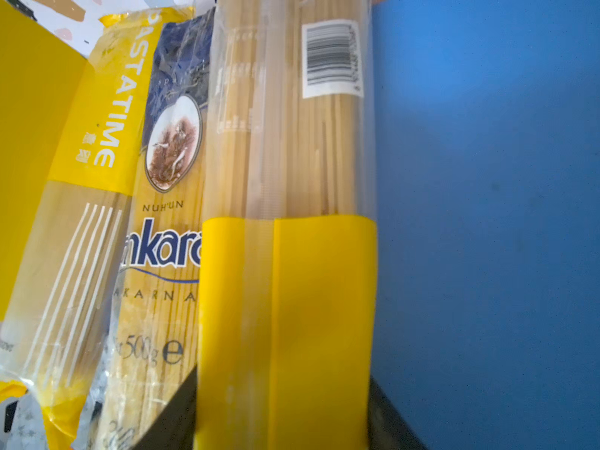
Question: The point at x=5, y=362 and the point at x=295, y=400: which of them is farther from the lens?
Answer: The point at x=5, y=362.

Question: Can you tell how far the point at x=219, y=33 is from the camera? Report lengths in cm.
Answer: 10.0 cm.

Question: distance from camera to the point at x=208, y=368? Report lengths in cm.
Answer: 7.0 cm.

